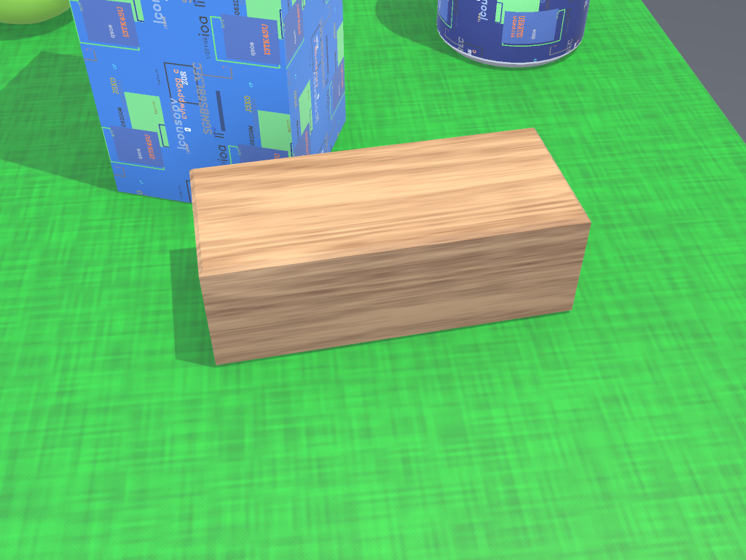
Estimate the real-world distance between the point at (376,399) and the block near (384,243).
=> approx. 2.0 inches
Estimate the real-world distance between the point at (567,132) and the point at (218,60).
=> approx. 6.4 inches
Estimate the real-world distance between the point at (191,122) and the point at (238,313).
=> approx. 3.4 inches
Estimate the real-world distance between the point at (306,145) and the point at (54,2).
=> approx. 7.4 inches
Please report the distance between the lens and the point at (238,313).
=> approx. 10.6 inches
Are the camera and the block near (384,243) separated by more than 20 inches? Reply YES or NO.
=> NO
